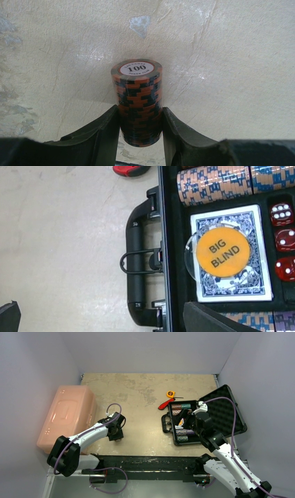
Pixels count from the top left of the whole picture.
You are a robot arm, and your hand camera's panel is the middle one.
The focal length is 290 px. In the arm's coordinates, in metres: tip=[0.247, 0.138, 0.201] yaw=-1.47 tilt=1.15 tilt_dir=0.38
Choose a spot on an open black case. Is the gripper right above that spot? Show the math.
Open black case: at (166, 172)
Where the gripper would land: (198, 319)
Error right in the image ~ -0.004 m
Error up in the image ~ 0.151 m
Image right, in the arm's axes = (cos(yaw), sin(yaw)) = (cos(-1.47), sin(-1.47)) = (0.101, -0.995)
Image up, in the arm's axes = (-sin(yaw), cos(yaw)) = (0.995, 0.101)
Move = error right * image right + error up * image up = -0.004 * (0.101, -0.995) + 0.151 * (0.995, 0.101) = (0.150, 0.019) m
Goal = tip + move = (0.247, 0.138) + (0.150, 0.019) = (0.397, 0.157) m
Length of the move = sqrt(0.150**2 + 0.019**2) = 0.151 m
Lined up (within 0.02 m)? 0.151 >= 0.02, so no
